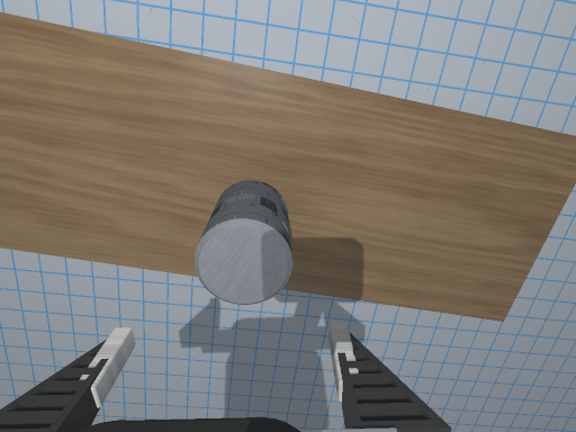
the can located at <245, 245> depth from viewpoint ... 24.8 cm
depth at pixel <356, 68> ... 31.1 cm
range the can located at <245, 245> to pixel <448, 429> ... 17.7 cm
